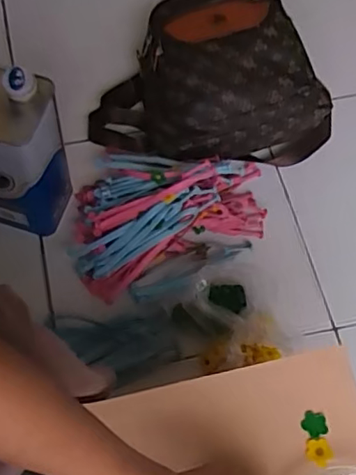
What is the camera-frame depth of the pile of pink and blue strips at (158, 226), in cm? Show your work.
Edges: (73, 231), (263, 229)
True size parallel to the image plane ≈ 28.1 cm
Apparent size = √((263 - 73)² + (231 - 229)²) = 190 px
Focal length ≈ 560 px
Depth = focal length × true size / apparent size = 560 × 28.1 / 190 = 82.8 cm
